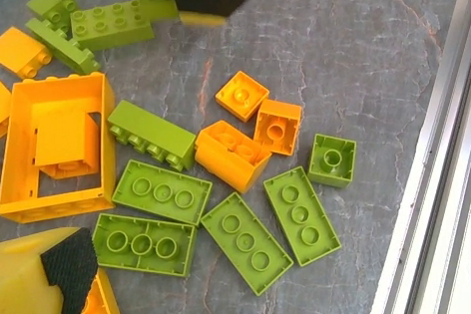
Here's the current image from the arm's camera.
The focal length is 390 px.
Q1. Taking the orange brick seen at (278, 118) as the starting point, is the green brick seen at (245, 240) up or down in the frame?
A1. down

Q2. For grasp planning: is the width of the orange brick seen at (278, 118) less than 2 centimeters?
A2. nope

Q3. Does the green brick seen at (245, 240) measure narrower than 5 centimeters?
A3. yep

